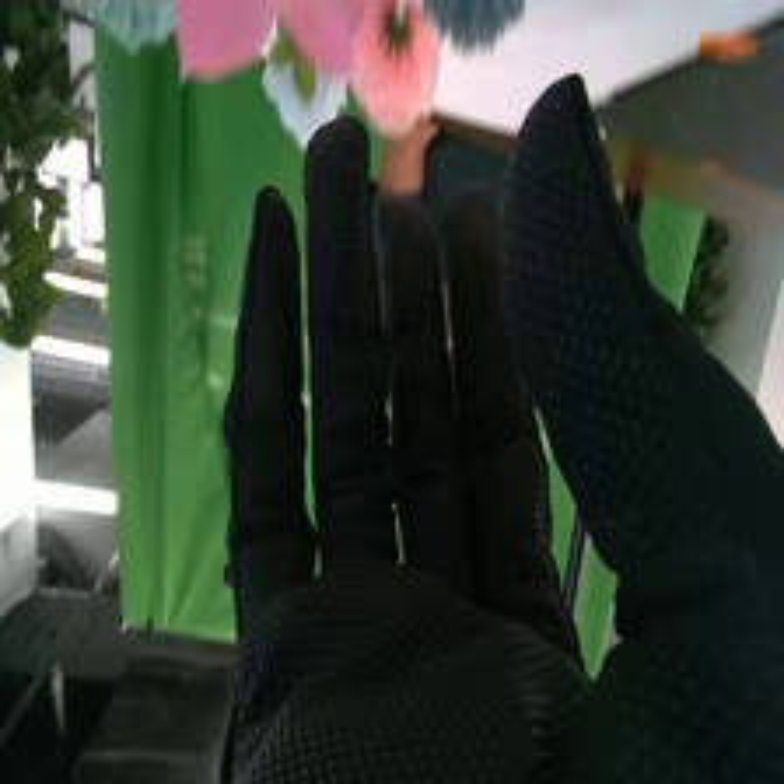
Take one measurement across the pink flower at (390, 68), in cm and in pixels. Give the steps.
Actual span: about 4.0 cm
Opposite edges: (355, 68), (435, 68)
Apparent span = 435 - 355 = 80 px
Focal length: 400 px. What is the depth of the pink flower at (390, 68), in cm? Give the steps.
Distance = focal length * actual span / apparent span = 400 * 4.0 / 80 = 20.0 cm
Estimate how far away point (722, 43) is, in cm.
15.2
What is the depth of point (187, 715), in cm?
241.4
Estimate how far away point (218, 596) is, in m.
1.425
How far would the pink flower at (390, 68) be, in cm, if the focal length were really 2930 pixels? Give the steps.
Distance = focal length * actual span / apparent span = 2930 * 4.0 / 80 = 146.5 cm
